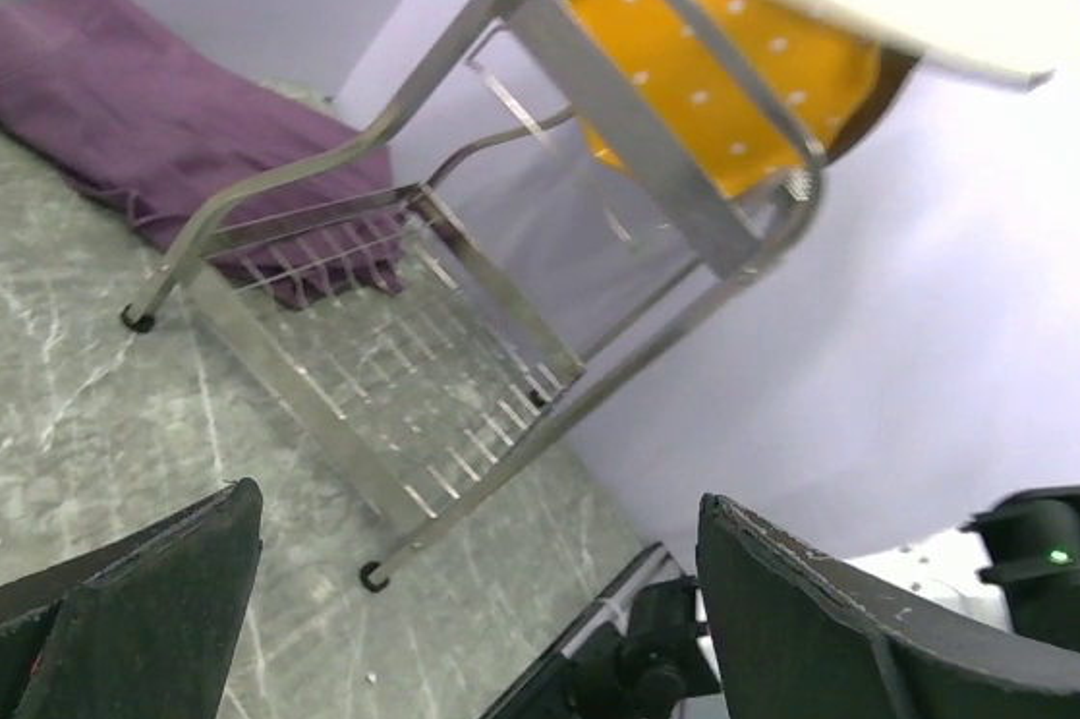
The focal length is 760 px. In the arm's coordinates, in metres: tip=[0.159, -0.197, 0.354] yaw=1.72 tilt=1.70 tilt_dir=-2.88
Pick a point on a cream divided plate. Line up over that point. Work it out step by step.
Cream divided plate: at (976, 10)
Spot straight below the gripper: below the picture
Error right in the picture ≈ 0.084 m
Error up in the picture ≈ 0.172 m
Picture right, in the arm's axes = (cos(yaw), sin(yaw)) = (cos(1.72), sin(1.72)) = (-0.149, 0.989)
Picture up, in the arm's axes = (-sin(yaw), cos(yaw)) = (-0.989, -0.149)
Move = error right × picture right + error up × picture up = 0.084 × (-0.149, 0.989) + 0.172 × (-0.989, -0.149) = (-0.183, 0.057) m
Goal = tip + move = (0.159, -0.197) + (-0.183, 0.057) = (-0.024, -0.140) m
Distance to move = √((-0.183)² + 0.057²) = 0.192 m
Lined up already (within 0.02 m)? 0.192 ≥ 0.02, so no
